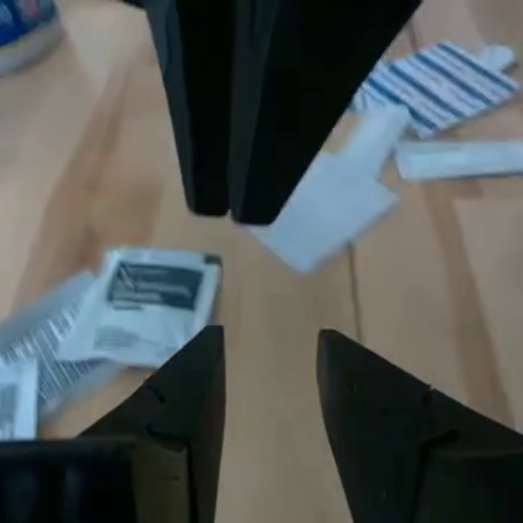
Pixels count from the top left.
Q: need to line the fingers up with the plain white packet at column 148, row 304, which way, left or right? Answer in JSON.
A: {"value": "left"}
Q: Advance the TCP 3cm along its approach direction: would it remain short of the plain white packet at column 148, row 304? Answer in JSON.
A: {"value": true}
